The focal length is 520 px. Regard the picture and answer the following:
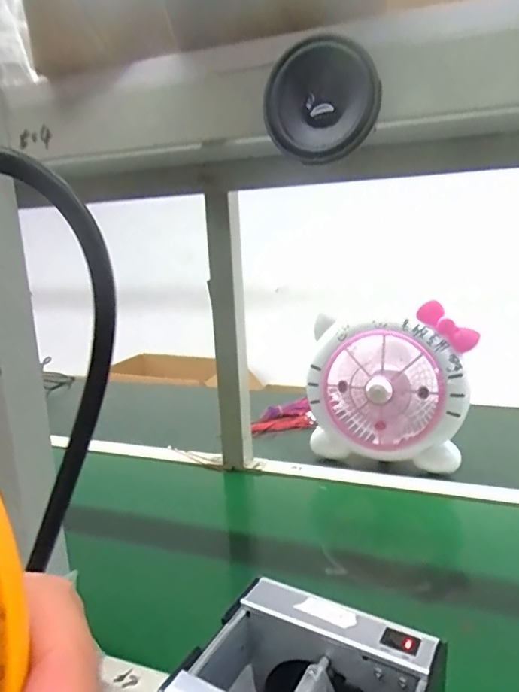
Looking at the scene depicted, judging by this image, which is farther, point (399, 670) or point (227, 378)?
point (227, 378)

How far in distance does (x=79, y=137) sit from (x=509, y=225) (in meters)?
2.025

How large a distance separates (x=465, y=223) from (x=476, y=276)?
0.966 feet

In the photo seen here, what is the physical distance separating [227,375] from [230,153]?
13.75 inches

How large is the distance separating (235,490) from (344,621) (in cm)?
58.6

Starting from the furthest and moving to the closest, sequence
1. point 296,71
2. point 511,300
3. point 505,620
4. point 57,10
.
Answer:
point 511,300
point 505,620
point 57,10
point 296,71

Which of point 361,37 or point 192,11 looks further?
point 192,11

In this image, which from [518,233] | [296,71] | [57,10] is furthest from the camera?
[518,233]

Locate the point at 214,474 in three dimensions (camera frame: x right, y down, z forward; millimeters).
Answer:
(-78, 225, 909)

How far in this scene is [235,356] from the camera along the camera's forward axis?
86.0 cm

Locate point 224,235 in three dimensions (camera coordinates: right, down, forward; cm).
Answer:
(-5.3, -16.8, 78.9)

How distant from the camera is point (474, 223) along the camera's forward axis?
2088mm

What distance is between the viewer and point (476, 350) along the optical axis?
2.469m

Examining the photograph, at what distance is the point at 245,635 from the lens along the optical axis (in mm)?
342

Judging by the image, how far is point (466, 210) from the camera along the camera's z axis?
6.772ft

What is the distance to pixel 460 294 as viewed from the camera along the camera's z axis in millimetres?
2398

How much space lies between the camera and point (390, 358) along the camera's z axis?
90.6 cm

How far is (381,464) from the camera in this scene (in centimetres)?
89.4

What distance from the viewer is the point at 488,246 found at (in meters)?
2.149

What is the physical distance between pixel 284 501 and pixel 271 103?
0.730m

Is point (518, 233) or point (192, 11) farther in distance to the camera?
point (518, 233)

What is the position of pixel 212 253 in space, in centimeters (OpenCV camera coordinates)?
(-7.6, -14.9, 83.7)

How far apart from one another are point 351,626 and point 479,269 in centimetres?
216.9
